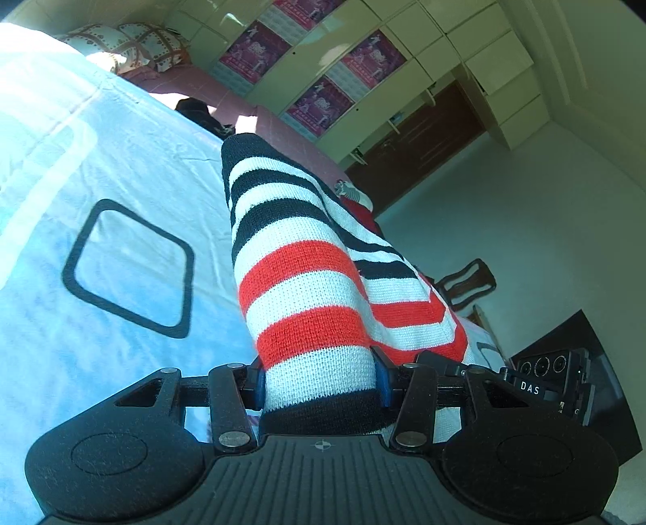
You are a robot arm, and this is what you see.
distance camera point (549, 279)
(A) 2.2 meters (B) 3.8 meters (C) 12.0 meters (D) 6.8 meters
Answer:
(A)
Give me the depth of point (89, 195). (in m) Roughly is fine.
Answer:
0.2 meters
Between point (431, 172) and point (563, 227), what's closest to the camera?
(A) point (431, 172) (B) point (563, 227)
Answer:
(B)
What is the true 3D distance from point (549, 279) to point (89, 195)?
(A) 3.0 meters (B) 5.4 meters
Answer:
(A)
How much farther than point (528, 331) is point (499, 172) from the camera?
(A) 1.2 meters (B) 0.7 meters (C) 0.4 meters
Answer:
(B)
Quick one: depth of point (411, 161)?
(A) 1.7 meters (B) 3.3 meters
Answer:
(B)
